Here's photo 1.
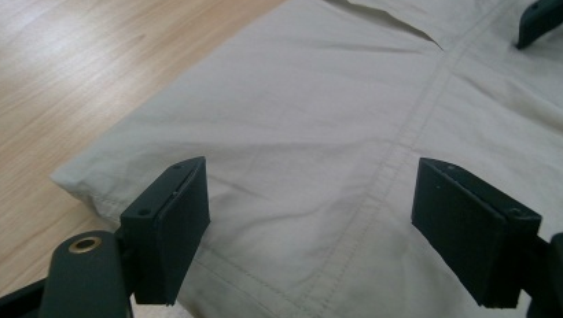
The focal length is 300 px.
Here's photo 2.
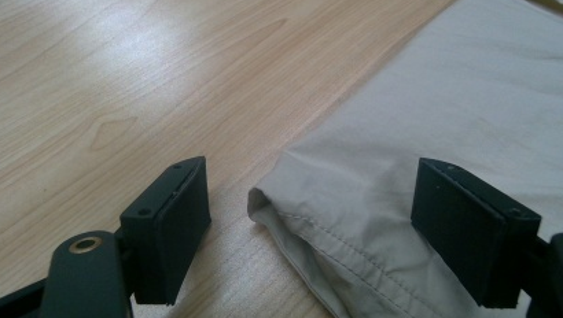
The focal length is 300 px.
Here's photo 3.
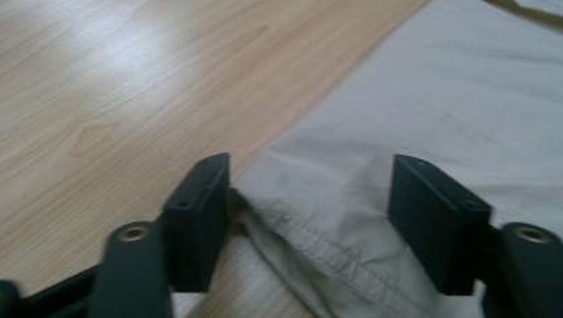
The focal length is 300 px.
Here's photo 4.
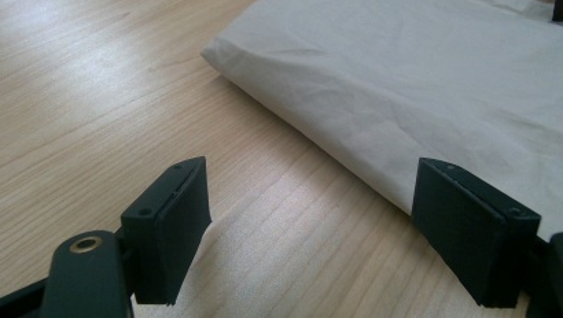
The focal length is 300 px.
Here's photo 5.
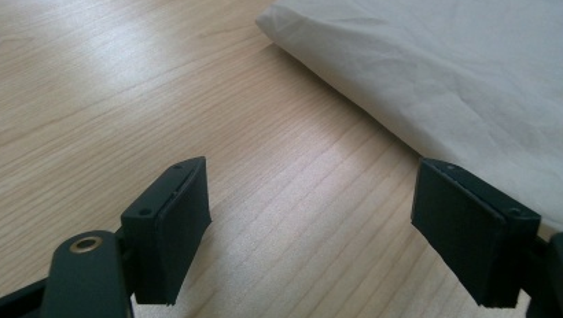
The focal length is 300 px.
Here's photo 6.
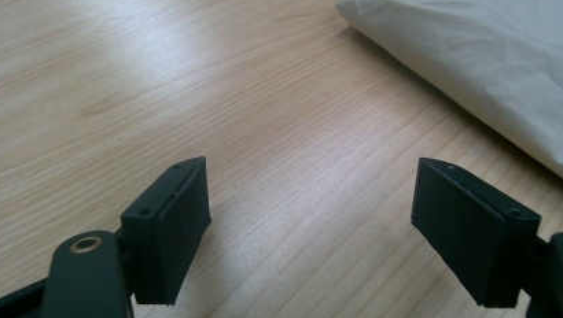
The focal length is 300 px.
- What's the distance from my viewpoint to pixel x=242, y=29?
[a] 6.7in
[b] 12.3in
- [a]
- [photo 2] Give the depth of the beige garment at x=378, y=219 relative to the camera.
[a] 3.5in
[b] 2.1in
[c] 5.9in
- [a]
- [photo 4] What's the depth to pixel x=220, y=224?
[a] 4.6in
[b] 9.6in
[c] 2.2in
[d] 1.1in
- [a]
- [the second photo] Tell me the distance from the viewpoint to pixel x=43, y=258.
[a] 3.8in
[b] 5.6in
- [a]
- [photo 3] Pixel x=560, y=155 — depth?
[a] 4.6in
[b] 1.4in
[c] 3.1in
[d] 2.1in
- [a]
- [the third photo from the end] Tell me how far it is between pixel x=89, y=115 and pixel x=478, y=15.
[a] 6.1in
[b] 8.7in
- [b]
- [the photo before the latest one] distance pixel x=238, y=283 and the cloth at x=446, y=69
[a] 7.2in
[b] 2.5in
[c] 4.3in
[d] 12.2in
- [c]
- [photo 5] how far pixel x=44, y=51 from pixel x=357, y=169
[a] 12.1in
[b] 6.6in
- [b]
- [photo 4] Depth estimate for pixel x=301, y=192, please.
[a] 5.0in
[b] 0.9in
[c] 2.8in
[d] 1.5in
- [a]
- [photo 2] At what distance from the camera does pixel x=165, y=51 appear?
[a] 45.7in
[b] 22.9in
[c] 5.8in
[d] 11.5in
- [c]
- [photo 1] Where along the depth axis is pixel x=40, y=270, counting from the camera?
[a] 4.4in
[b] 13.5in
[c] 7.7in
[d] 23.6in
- [a]
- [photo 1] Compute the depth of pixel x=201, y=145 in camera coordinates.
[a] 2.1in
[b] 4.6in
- [b]
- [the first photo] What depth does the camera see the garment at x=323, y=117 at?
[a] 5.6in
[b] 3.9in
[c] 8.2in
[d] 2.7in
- [a]
